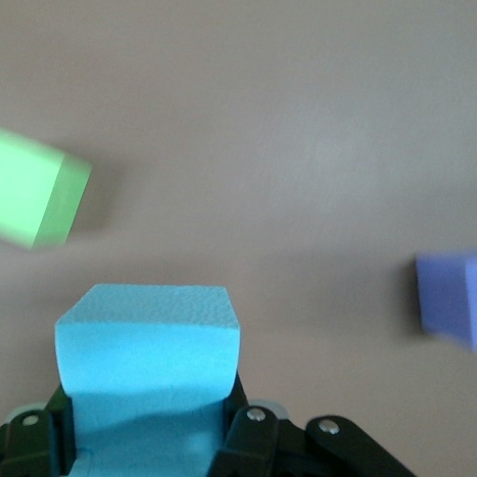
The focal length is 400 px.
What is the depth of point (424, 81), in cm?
31.5
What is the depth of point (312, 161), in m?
0.323
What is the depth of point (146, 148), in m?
0.332
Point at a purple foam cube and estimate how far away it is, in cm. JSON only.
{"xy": [464, 298], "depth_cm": 26.7}
